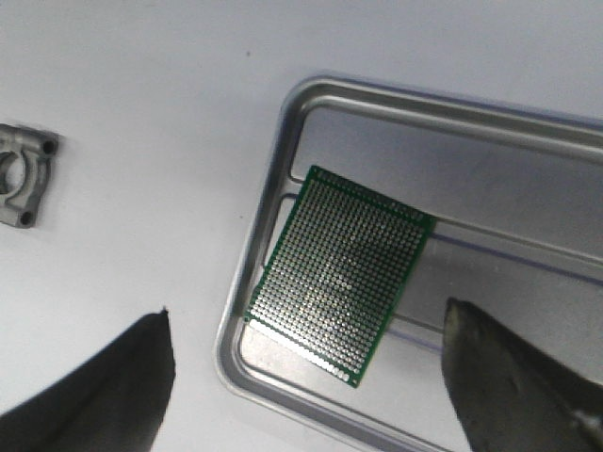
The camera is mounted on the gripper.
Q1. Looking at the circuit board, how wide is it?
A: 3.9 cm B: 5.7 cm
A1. B

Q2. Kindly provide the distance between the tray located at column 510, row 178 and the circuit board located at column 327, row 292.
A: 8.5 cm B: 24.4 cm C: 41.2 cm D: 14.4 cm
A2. A

